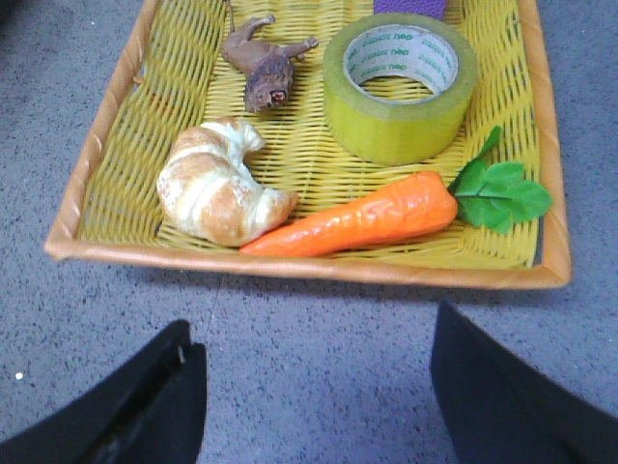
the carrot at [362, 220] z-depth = 0.300 metres
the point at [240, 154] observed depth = 0.340 metres
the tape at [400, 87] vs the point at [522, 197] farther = the tape at [400, 87]
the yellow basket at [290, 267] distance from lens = 0.256 metres
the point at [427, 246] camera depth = 0.323 metres
